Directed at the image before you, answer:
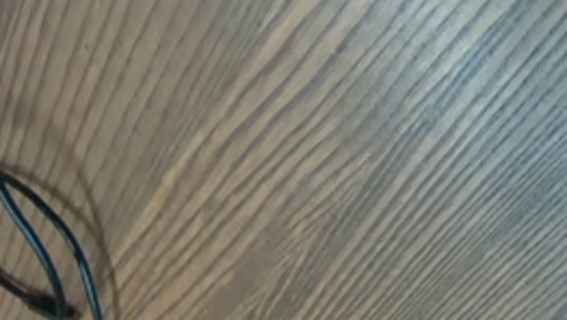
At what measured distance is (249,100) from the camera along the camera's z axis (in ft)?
1.000

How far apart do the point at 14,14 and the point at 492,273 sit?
25.4 cm

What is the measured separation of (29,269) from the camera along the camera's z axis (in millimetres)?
411

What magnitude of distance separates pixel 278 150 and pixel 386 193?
5.1 cm

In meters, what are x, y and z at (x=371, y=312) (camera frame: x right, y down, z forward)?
(0.040, 0.068, 0.314)

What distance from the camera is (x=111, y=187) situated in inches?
14.15

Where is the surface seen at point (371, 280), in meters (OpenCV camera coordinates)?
(0.039, 0.052, 0.308)

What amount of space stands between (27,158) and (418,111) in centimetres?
21.7

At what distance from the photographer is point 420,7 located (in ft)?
0.842

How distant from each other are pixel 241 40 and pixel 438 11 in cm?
8.5

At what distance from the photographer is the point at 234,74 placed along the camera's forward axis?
304 millimetres

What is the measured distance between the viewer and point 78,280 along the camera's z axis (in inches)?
15.55

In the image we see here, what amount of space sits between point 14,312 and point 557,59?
0.343m

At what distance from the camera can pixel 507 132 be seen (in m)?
0.258

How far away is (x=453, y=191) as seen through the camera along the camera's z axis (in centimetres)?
27.6

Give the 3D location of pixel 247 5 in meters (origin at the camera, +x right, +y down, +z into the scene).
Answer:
(-0.014, -0.064, 0.289)

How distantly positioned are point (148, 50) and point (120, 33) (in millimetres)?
16

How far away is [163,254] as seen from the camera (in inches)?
14.14
